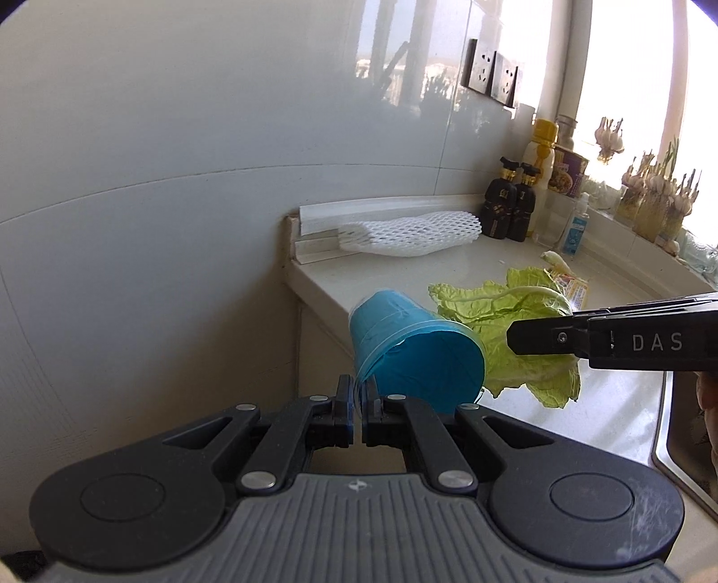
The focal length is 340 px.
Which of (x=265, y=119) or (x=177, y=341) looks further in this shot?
(x=177, y=341)

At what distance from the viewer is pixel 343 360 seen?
387mm

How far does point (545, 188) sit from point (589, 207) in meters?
0.115

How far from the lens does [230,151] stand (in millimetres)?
285

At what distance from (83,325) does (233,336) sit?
0.190 metres

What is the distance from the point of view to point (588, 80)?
52.1cm

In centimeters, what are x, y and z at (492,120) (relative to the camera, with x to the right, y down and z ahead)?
(24.2, -32.6, 49.3)

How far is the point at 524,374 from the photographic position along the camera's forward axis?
0.162m

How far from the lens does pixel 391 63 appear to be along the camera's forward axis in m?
0.327

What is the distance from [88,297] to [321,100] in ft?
1.037

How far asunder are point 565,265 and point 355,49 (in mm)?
410

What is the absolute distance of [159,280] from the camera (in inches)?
11.97

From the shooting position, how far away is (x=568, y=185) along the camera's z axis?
23.18 inches

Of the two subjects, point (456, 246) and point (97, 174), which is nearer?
point (97, 174)

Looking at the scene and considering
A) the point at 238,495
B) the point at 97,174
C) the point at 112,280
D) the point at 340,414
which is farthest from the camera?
the point at 112,280

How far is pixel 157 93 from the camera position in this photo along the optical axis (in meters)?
0.208

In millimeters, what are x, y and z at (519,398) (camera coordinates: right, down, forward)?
(136, 77, 247)

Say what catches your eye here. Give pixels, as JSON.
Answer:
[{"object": "blue plastic cup", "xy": [413, 348]}]
